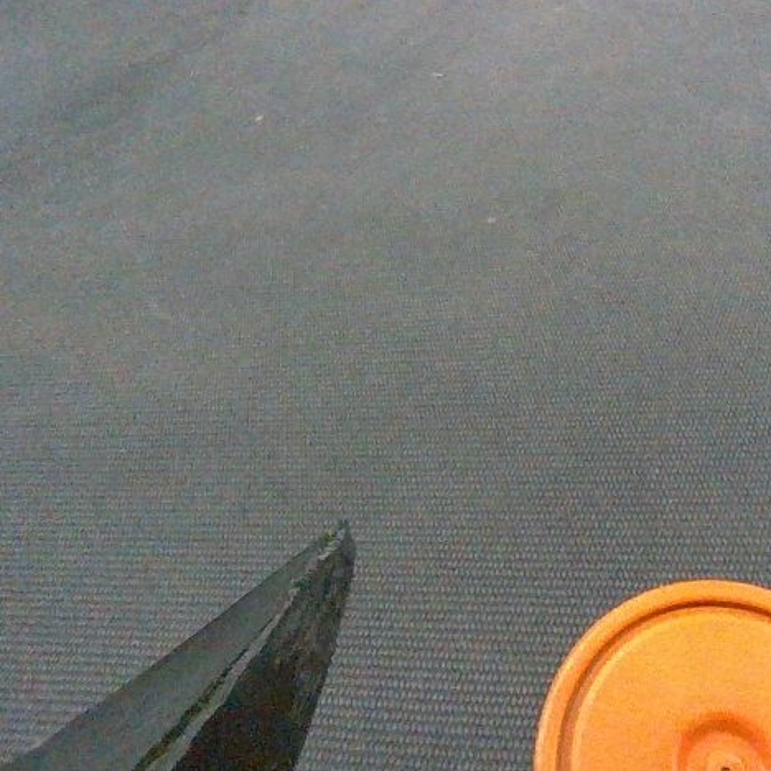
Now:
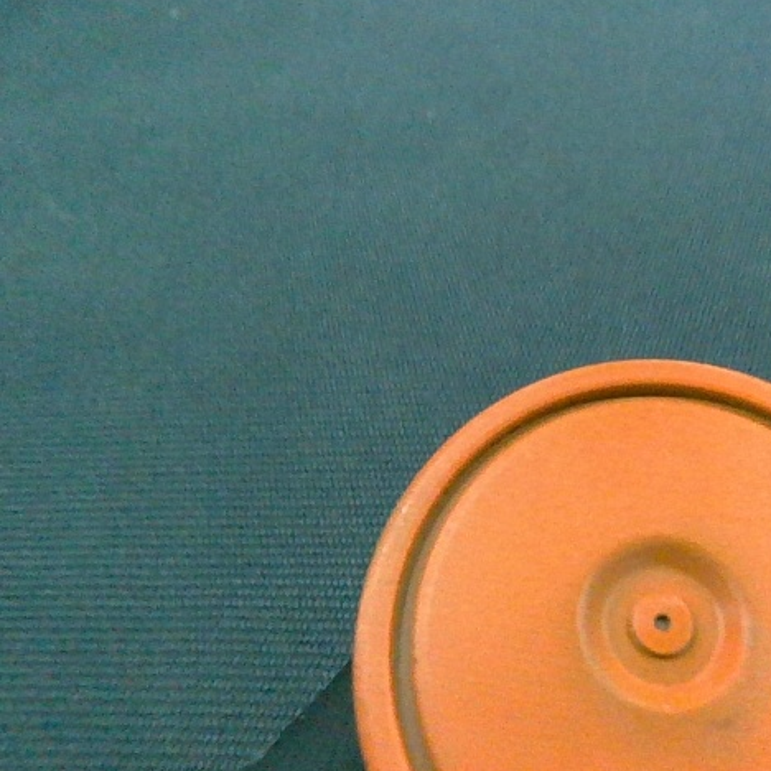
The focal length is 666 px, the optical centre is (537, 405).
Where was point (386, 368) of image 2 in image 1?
[452, 476]
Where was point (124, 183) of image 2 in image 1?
[217, 286]
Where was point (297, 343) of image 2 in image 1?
[371, 449]
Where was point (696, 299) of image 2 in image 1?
[740, 413]
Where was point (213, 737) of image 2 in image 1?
out of view
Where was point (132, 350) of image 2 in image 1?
[225, 451]
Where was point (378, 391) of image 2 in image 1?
[445, 498]
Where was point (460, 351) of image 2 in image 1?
[520, 461]
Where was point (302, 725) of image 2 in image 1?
on the gripper
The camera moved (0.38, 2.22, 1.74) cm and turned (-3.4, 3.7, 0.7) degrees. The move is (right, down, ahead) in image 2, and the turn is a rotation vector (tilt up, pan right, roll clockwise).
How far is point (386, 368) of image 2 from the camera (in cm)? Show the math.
Same point in image 1: (452, 476)
Lens distortion: small
With the camera's turn undone = (452, 476) rotated by (3.4, -3.7, -0.7) degrees = (409, 438)
Disparity in y = 438 − 368 = 70 px
Pixels from centre = 438 − 405 = 33 px
Depth = (focal length × move down − pixels from centre × move ahead) ÷ disparity = (666 × 2.22 − 33 × 1.74) ÷ 70 = (1478.52 − 57.42) ÷ 70 = 1421.1 ÷ 70 = 20.3 cm
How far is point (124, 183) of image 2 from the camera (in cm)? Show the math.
Same point in image 1: (217, 286)
Lens distortion: small
With the camera's turn undone = (217, 286) rotated by (3.4, -3.7, -0.7) degrees = (156, 244)
Disparity in y = 244 − 183 = 61 px
Pixels from centre = 244 − 405 = -161 px
Depth = (focal length × move down − pixels from centre × move ahead) ÷ disparity = (666 × 2.22 − (-161) × 1.74) ÷ 61 = (1478.52 − (-280.14)) ÷ 61 = 1758.66 ÷ 61 = 28.8 cm
